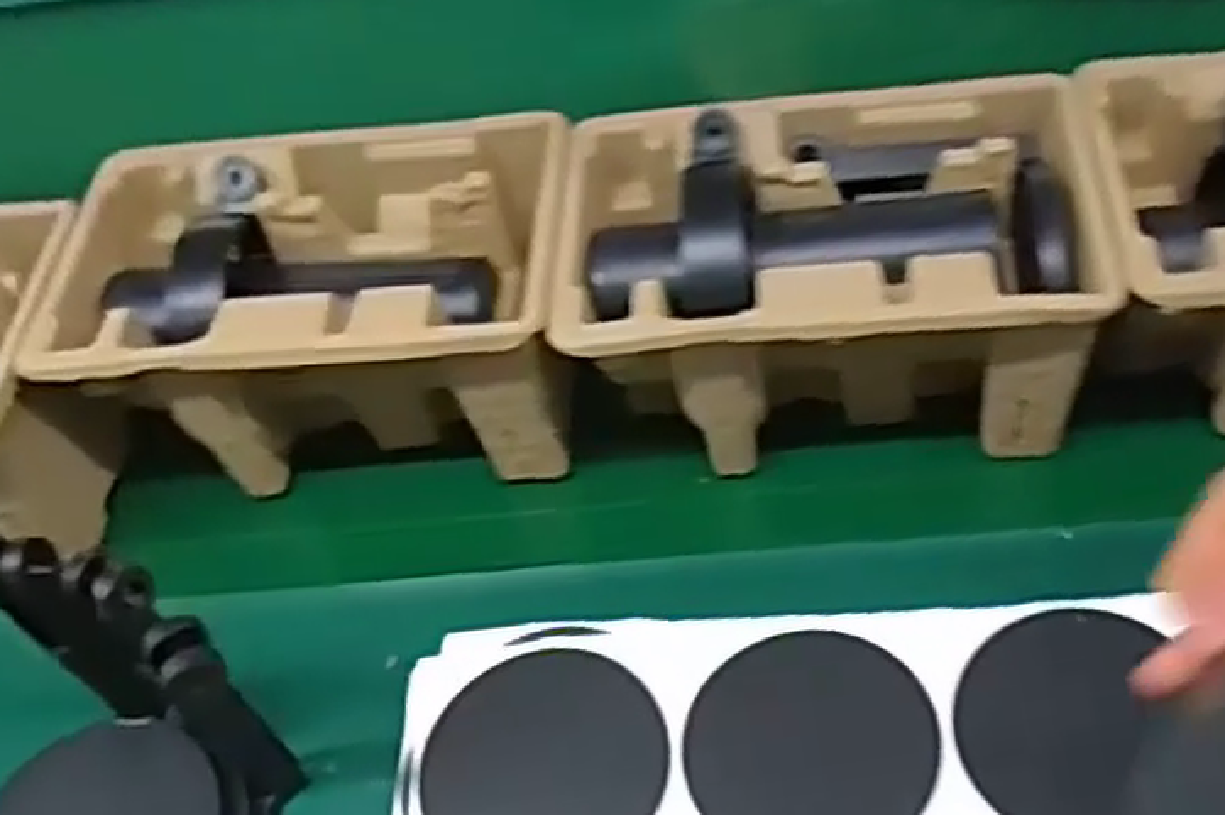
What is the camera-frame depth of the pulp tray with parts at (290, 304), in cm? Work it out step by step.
Opposite edges: (16, 349), (548, 321)
Physical span across the view ≈ 25.2 cm
Span in pixels = sqrt((548 - 16)^2 + (349 - 321)^2) = 533 px
Focal length ≈ 1270 px
Depth = focal length * physical span / span in pixels = 1270 * 25.2 / 533 = 60.0 cm
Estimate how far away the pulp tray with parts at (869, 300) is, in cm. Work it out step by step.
Opposite edges: (546, 329), (1123, 282)
Physical span across the view ≈ 26.1 cm
Span in pixels = sqrt((1123 - 546)^2 + (329 - 282)^2) = 579 px
Depth = focal length * physical span / span in pixels = 1270 * 26.1 / 579 = 57.2 cm
